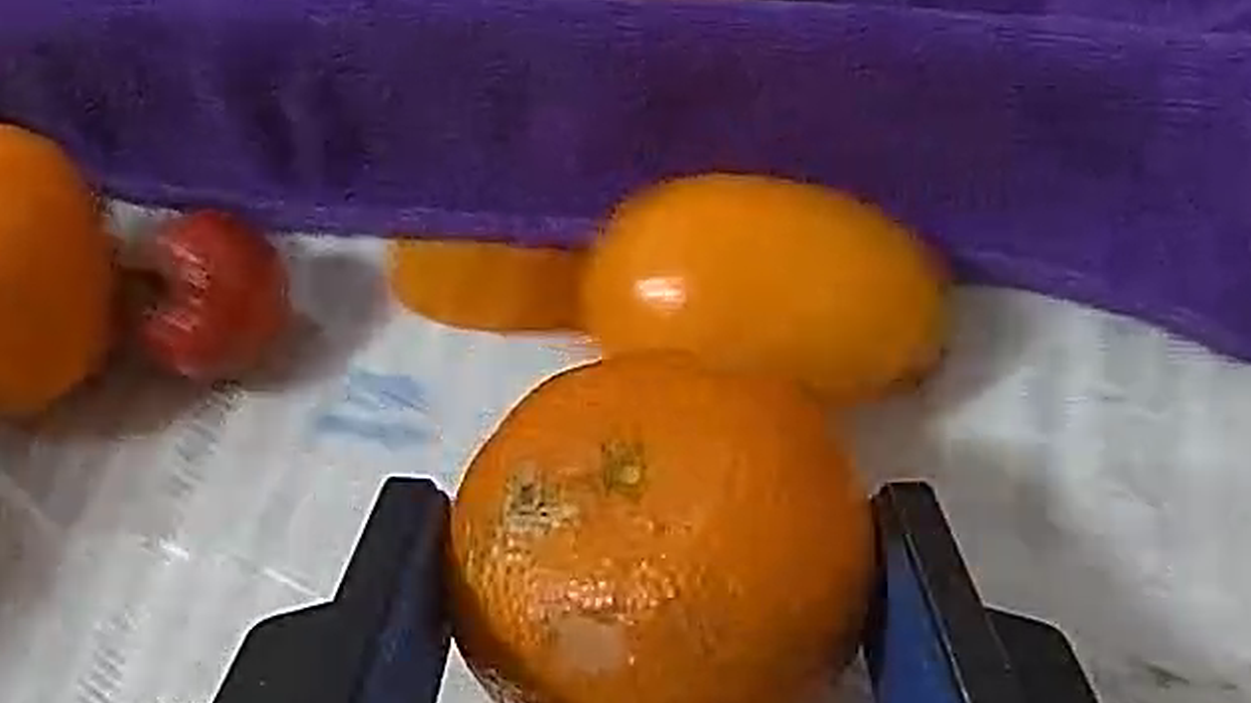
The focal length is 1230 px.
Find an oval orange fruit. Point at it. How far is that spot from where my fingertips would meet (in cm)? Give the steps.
Where the fingertips would meet: at (668, 543), depth ~ 12.9 cm
Oval orange fruit: at (761, 282), depth ~ 14.1 cm
Forward = object depth - fingertip depth = 14.1 - 12.9 = 1.2 cm
Right of the fingertips ~ 1.1 cm
Down from the fingertips ~ -2.8 cm
Straight-line distance = sqrt(forward**2 + right**2 + down**2) = sqrt(1.2**2 + 1.1**2 + (-2.8)**2) = 3.2 cm
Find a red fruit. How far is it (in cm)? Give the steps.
Position in the image: (205, 290)
Edges: (206, 384), (222, 216)
Span in pixels = sqrt((222 - 206)**2 + (384 - 216)**2) = 169 px
True span ~ 2.3 cm
Distance from the camera = focal length * true span / span in pixels = 1230 * 2.3 / 169 = 16.7 cm
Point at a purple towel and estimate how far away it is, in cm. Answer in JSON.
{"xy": [431, 22], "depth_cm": 15.8}
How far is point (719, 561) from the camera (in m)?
0.100
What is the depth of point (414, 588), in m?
0.101
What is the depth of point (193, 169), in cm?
18.3
